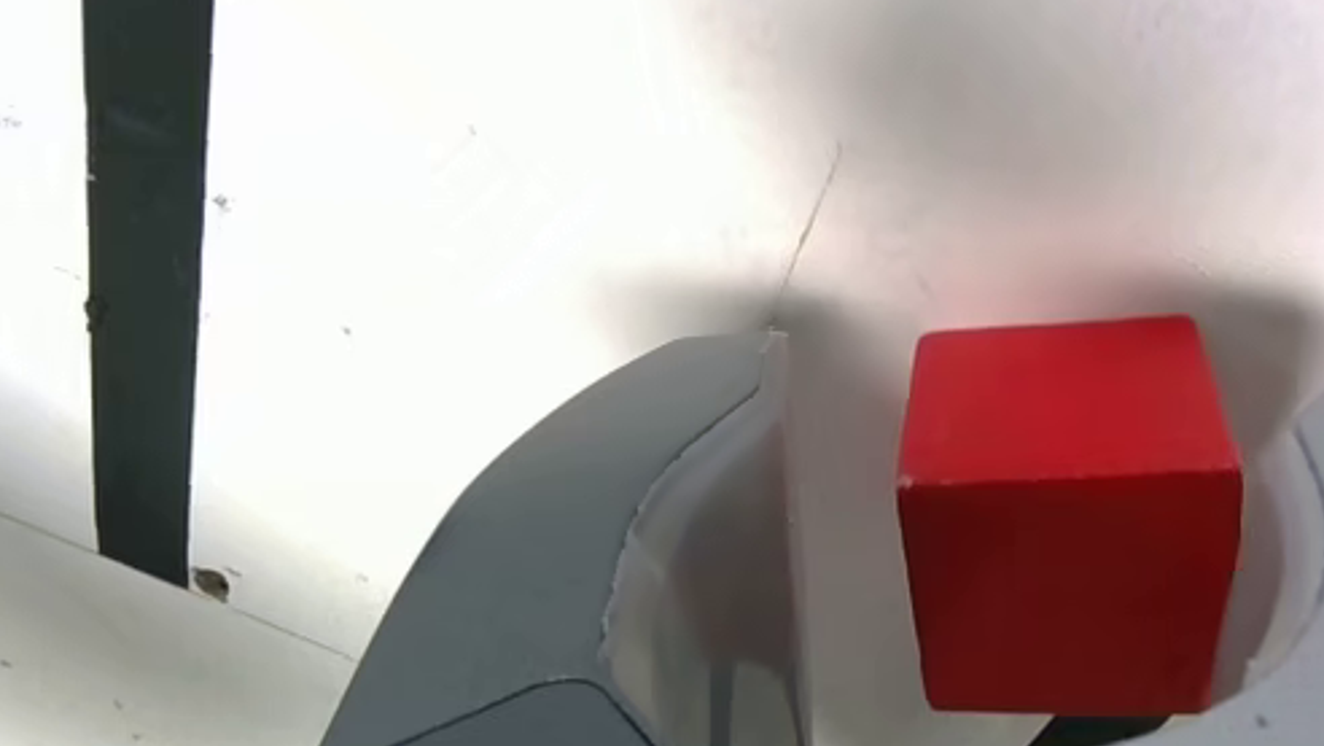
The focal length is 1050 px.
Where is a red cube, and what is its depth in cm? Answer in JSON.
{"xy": [1069, 467], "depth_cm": 12.6}
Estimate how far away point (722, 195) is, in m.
0.153
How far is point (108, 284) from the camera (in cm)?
18.1
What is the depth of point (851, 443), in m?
0.173
